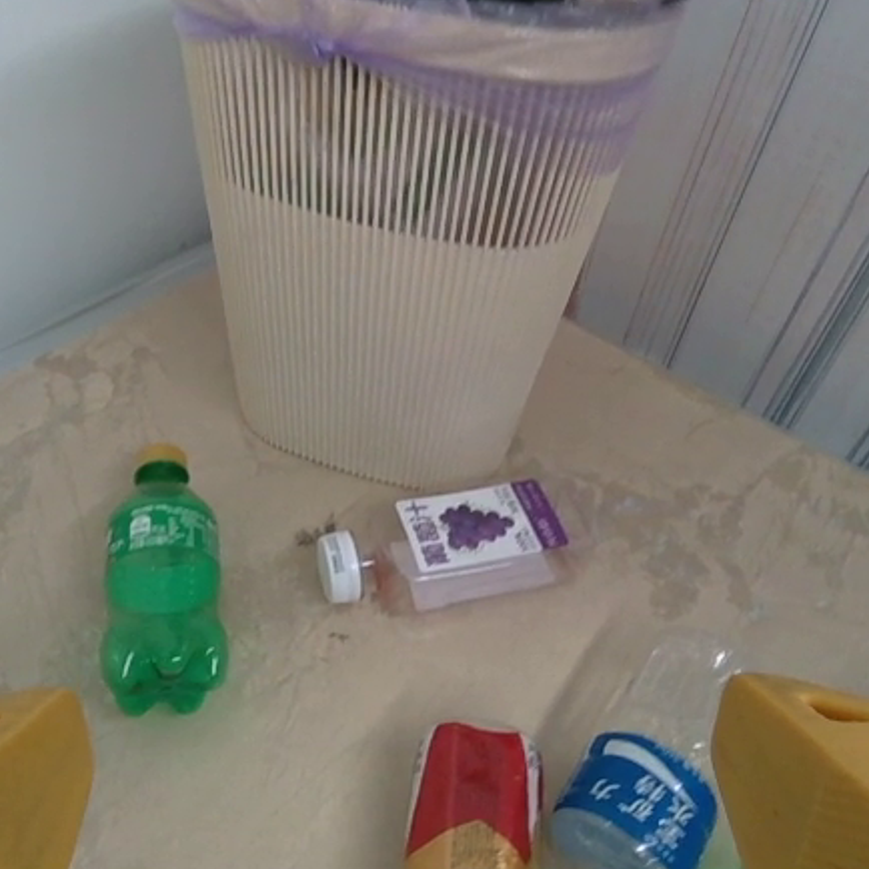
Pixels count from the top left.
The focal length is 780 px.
<question>Does a 3 centimetres opening suffice to grasp the green bottle @ (163, 653) across its width?</question>
<answer>no</answer>
<question>Give the 3D distance separating the green lime label @ (159, 523) and the green bottle @ (163, 653). No need to be exact. Write numbers in words.</question>
<answer>seven centimetres</answer>
